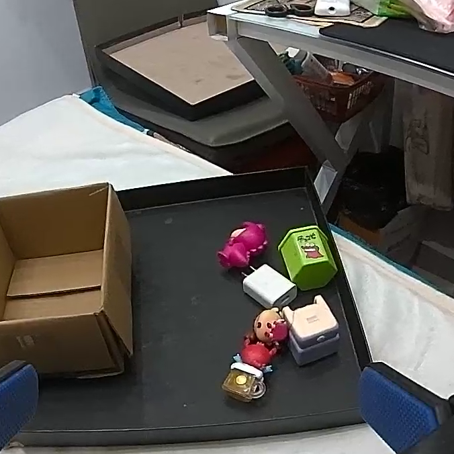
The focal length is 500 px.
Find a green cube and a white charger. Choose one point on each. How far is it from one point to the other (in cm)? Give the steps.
Green cube: at (307, 255), depth ≈ 49.5 cm
White charger: at (268, 285), depth ≈ 50.6 cm
Offset across the image ≈ 4.9 cm
Depth offset = 50.6 − 49.5 = 1.1 cm
Total distance = √(offset across the image² + depth offset²) = √(4.9² + 1.1²) = 5.0 cm
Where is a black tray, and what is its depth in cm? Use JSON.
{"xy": [183, 423], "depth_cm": 42.0}
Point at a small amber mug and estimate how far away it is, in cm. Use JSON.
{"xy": [244, 383], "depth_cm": 42.3}
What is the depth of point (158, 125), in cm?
89.4
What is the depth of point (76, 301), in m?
0.53
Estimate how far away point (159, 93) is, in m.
0.90
